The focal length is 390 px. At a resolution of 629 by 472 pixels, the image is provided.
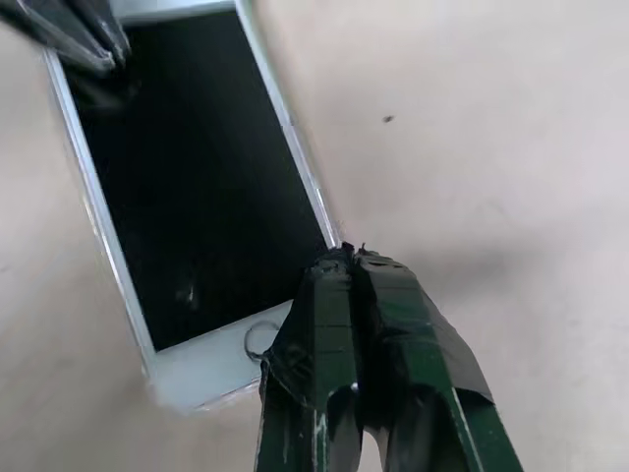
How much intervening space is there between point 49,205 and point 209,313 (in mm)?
50

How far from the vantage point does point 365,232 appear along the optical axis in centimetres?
10.5

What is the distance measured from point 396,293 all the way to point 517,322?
5.7 cm

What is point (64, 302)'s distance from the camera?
0.095 metres

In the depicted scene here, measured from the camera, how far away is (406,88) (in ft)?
0.371

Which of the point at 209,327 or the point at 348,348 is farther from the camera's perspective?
the point at 209,327

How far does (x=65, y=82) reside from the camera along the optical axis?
9.9cm

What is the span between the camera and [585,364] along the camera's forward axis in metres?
0.105

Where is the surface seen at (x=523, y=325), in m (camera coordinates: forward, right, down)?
(0.106, 0.059, 0.025)

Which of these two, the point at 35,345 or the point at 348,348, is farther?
the point at 35,345

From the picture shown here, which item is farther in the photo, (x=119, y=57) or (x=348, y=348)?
(x=119, y=57)

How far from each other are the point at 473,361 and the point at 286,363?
0.030 metres

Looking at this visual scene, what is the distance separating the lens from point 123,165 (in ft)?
0.320

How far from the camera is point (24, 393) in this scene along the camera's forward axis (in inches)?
3.56

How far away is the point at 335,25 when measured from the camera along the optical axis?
0.114 m

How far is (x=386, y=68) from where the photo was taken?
0.113m

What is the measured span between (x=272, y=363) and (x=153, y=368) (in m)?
0.042

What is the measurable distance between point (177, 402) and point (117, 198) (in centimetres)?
5.1

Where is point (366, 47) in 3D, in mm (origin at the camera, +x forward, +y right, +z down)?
(114, 17, -55)

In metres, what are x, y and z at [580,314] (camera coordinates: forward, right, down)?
(0.107, 0.076, 0.022)

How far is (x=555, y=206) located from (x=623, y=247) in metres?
0.022
